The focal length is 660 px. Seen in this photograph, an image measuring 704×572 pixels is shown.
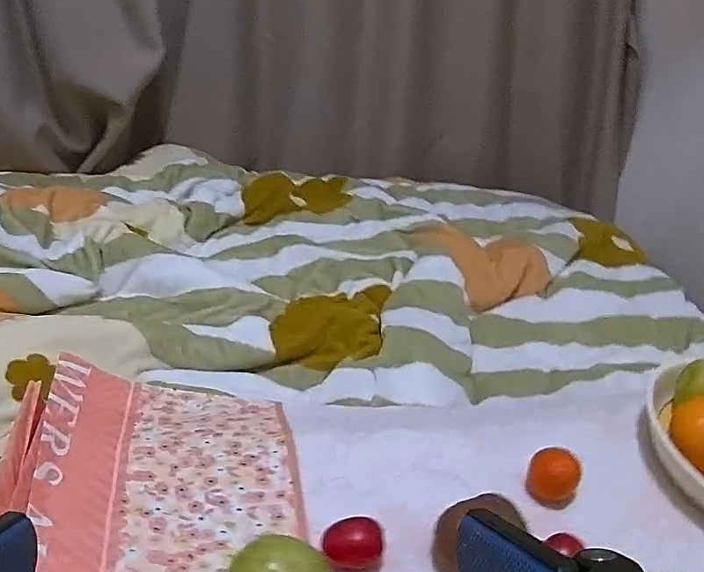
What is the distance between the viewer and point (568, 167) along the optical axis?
1675mm

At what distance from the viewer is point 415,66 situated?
147.6 centimetres

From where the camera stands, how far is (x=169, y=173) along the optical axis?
1.276m

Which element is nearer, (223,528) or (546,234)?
(223,528)

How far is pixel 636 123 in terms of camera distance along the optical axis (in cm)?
146.3

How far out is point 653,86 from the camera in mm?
1382

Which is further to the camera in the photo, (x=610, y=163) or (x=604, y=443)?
(x=610, y=163)

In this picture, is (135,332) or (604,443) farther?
(135,332)

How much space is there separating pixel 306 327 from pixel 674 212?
956mm

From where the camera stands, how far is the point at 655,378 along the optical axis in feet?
1.599

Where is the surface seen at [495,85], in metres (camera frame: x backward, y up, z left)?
(-1.541, 0.493, -0.360)

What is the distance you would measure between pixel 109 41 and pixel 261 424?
3.383 ft

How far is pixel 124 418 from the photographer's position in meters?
0.434

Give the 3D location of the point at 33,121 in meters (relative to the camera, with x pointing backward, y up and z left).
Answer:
(-1.257, 0.370, 0.663)

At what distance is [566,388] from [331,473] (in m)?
0.517

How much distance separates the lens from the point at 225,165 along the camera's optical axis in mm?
1399

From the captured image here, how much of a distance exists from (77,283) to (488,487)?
71.5cm
